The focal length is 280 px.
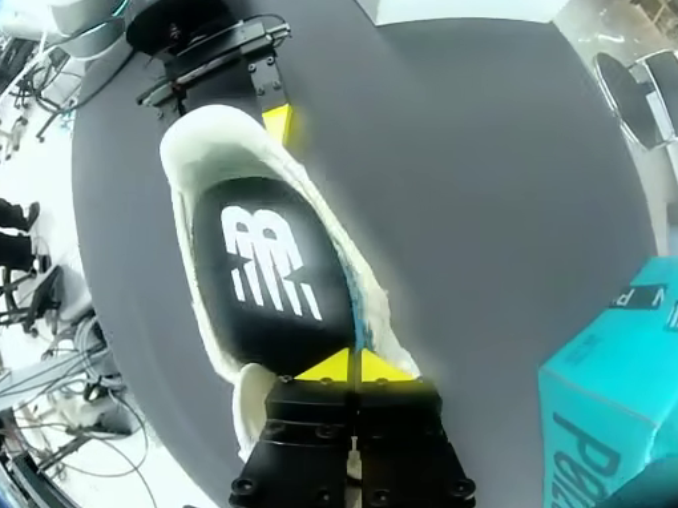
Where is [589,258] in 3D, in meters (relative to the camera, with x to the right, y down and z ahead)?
(0.268, 0.007, 0.213)

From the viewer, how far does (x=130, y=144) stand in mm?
217

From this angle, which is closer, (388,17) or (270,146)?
(270,146)

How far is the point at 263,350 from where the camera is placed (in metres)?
0.123

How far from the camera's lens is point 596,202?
8.37 inches

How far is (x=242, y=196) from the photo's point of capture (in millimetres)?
122

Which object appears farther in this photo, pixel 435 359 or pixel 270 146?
pixel 435 359

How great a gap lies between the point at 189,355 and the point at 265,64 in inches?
9.65

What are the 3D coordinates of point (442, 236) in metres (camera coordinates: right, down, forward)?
(0.082, -0.014, 0.214)

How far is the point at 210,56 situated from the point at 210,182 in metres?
0.122

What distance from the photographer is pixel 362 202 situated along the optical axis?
214 millimetres

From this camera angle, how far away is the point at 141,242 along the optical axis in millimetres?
215

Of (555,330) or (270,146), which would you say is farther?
(555,330)

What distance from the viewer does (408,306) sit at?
0.700 feet

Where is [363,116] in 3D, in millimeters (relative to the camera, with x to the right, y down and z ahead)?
(19, -115, 215)

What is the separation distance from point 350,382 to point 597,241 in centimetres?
31.3

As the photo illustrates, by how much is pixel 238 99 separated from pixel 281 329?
0.677 ft

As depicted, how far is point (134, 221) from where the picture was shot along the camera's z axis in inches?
8.48

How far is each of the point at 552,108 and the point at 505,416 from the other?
33.7 centimetres

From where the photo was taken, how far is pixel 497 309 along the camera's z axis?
0.213 metres

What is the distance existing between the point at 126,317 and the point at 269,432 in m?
0.239
